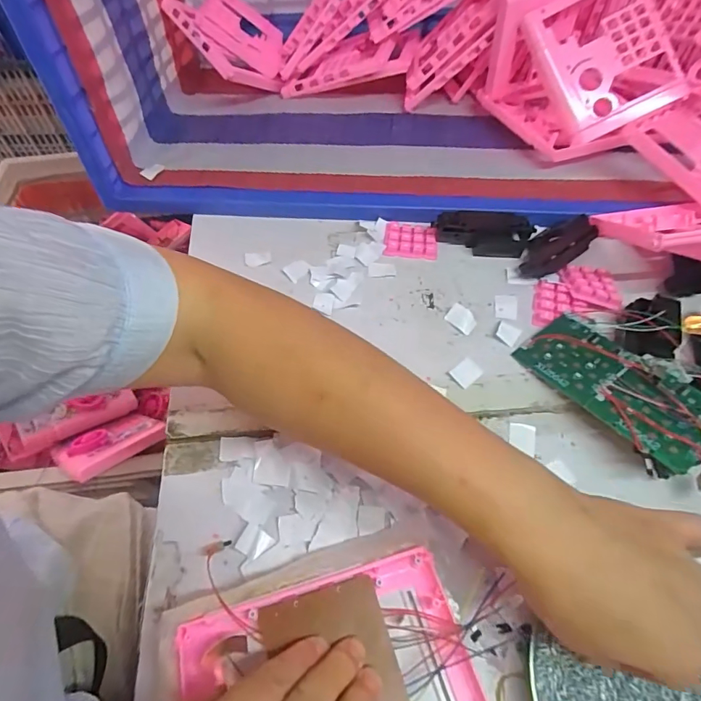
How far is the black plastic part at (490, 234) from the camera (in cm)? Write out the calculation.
Endpoints: (432, 226), (536, 230)
Actual span ≈ 11.4 cm
Span in pixels = √((536 - 432)² + (230 - 226)²) = 104 px
Focal length ≈ 450 px
Depth = focal length × actual span / span in pixels = 450 × 11.4 / 104 = 49.3 cm
